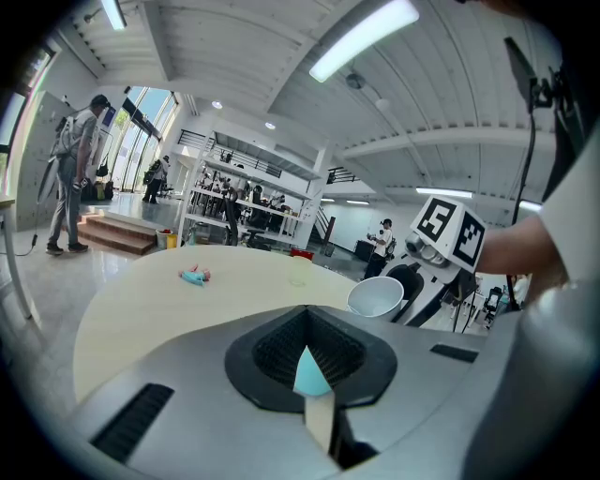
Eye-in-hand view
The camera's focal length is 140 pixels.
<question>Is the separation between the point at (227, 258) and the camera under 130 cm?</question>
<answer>Yes</answer>
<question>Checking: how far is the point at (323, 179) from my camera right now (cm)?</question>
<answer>263</answer>
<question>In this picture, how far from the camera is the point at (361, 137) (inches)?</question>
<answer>89</answer>
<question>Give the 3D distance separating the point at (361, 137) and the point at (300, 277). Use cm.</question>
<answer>294</answer>
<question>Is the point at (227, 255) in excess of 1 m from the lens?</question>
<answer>No</answer>
